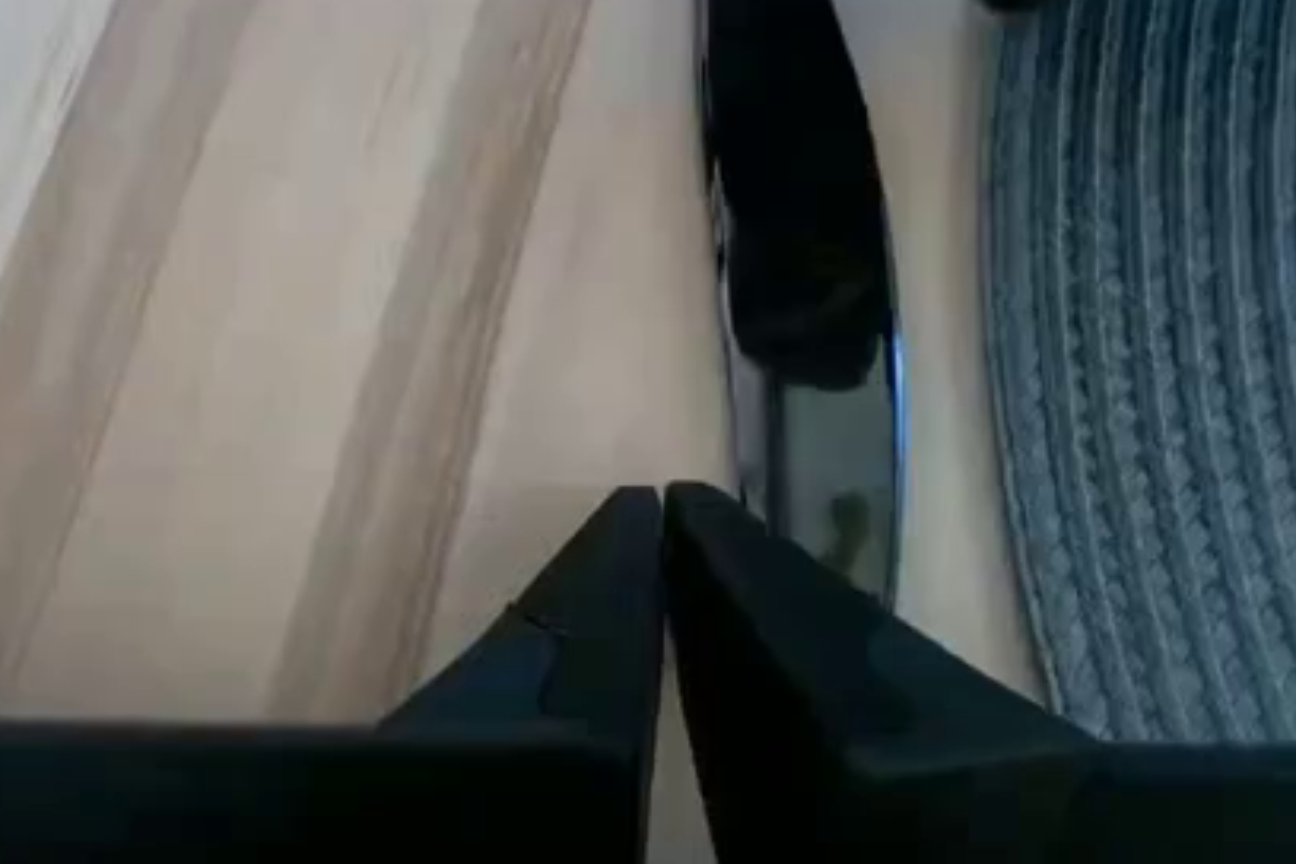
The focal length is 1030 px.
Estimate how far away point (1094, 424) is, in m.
0.109
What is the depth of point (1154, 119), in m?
0.116
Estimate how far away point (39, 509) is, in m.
0.104
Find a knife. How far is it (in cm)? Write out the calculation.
Position in the image: (798, 214)
Edges: (711, 199), (878, 181)
Apparent size = sqrt((878 - 711)^2 + (199 - 181)^2) = 168 px
Actual size ≈ 1.9 cm
Depth = focal length * actual size / apparent size = 1030 * 1.9 / 168 = 11.6 cm
